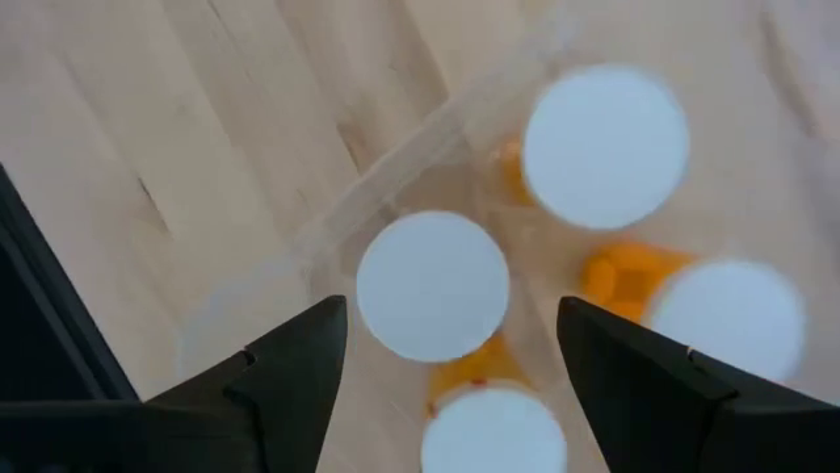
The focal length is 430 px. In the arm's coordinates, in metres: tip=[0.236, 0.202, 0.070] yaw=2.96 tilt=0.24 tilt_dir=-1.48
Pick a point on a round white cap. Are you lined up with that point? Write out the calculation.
Round white cap: at (730, 306)
Where the gripper would land: (457, 292)
Offset right in the picture ≈ 0.083 m
Offset up in the picture ≈ -0.004 m
Picture right, in the arm's axes = (cos(yaw), sin(yaw)) = (cos(2.96), sin(2.96)) = (-0.984, 0.181)
Picture up, in the arm's axes = (-sin(yaw), cos(yaw)) = (-0.181, -0.984)
Move = offset right · picture right + offset up · picture up = 0.083 · (-0.984, 0.181) + (-0.004) · (-0.181, -0.984) = (-0.081, 0.019) m
Target = tip + move = (0.236, 0.202) + (-0.081, 0.019) = (0.155, 0.221) m
Length of the move = √((-0.081)² + 0.019²) = 0.083 m
Lined up (within 0.02 m)? 0.083 ≥ 0.02, so no
